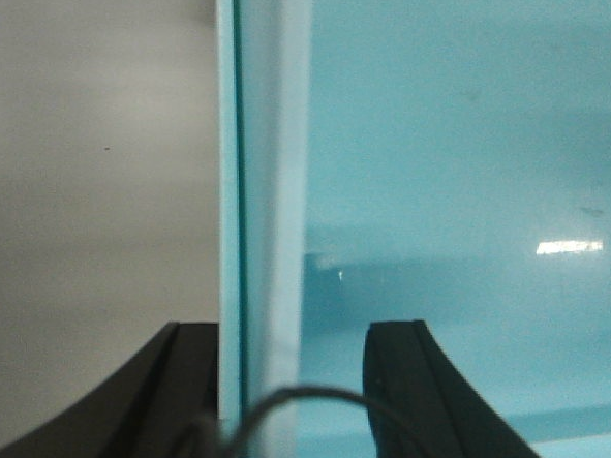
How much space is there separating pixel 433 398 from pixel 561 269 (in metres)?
0.147

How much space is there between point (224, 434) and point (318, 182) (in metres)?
0.116

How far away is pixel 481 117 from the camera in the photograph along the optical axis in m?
0.190

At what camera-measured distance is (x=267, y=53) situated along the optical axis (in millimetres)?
83

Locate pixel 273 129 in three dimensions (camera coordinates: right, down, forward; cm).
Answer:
(-0.5, -1.6, 7.9)

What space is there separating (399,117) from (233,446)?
0.130m

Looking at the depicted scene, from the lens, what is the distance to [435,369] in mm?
90

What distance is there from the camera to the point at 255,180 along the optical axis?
0.098 m

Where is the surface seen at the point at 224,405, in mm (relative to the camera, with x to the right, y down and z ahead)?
(-13, 29, 86)

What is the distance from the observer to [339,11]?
0.581 feet

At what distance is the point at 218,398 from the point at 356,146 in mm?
121

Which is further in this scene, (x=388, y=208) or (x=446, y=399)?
(x=388, y=208)

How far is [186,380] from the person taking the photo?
86mm

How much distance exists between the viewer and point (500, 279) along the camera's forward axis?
201mm

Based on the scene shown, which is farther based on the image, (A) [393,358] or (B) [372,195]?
(B) [372,195]

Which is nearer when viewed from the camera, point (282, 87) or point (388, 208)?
point (282, 87)

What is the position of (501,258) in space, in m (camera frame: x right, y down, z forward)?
(0.075, 0.011, 0.199)

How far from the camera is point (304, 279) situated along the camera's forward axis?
0.196 meters

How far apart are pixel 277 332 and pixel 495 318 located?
0.485 ft

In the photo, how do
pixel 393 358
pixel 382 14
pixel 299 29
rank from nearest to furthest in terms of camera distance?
pixel 299 29
pixel 393 358
pixel 382 14

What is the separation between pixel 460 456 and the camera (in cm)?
7.1

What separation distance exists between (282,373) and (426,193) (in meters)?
0.125

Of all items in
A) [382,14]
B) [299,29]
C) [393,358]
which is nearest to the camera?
[299,29]
